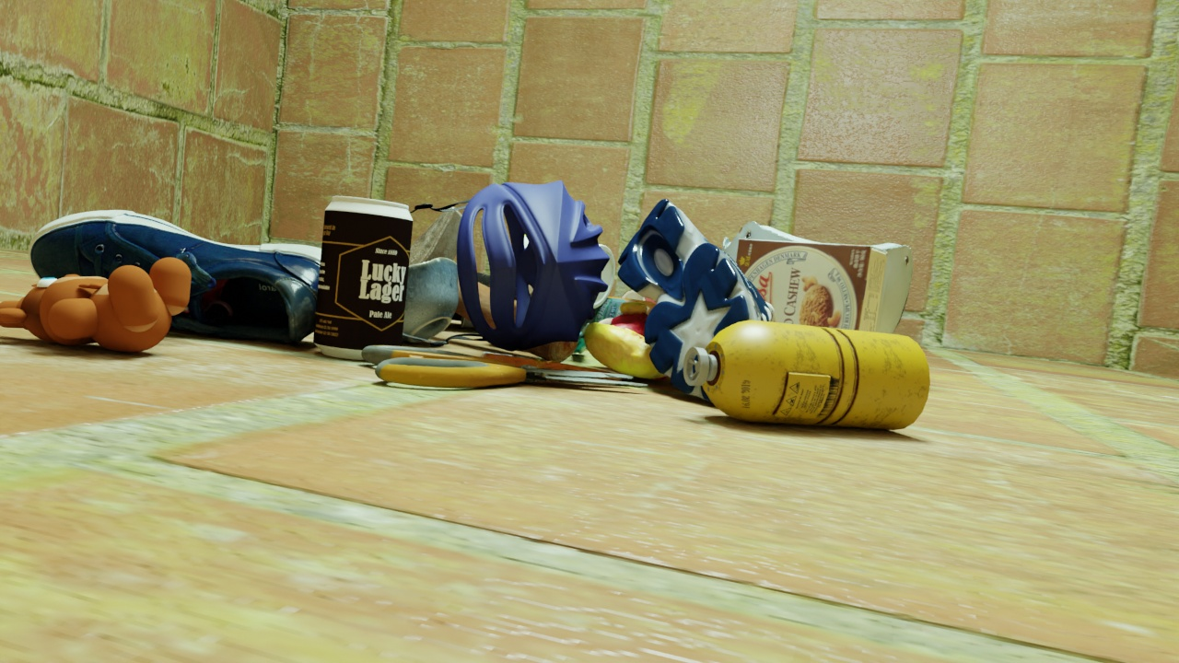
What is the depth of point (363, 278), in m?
0.664
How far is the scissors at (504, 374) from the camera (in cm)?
65.3
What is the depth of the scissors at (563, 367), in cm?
74.4
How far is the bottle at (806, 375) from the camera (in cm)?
58.1
